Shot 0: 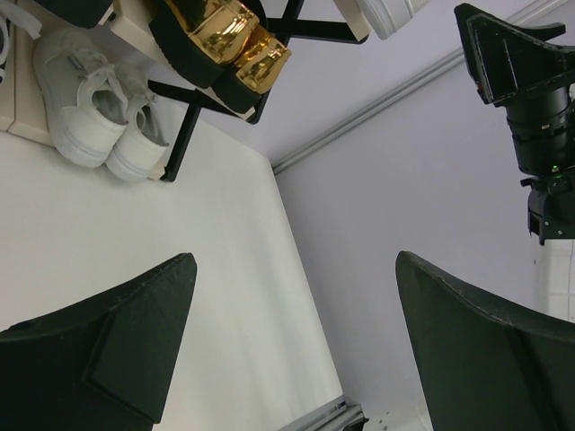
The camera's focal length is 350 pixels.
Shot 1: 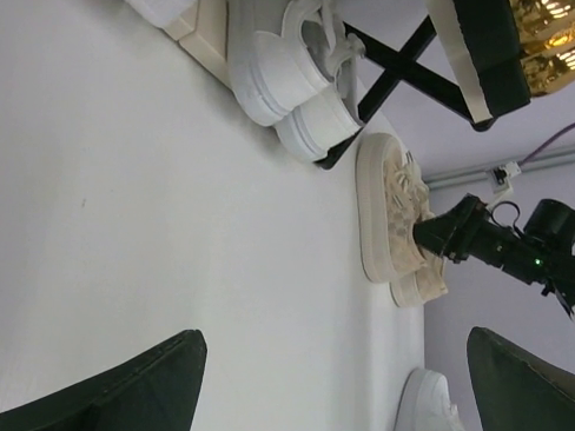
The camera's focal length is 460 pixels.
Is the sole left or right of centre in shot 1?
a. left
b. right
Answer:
b.
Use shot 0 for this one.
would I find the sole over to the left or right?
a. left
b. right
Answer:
a.
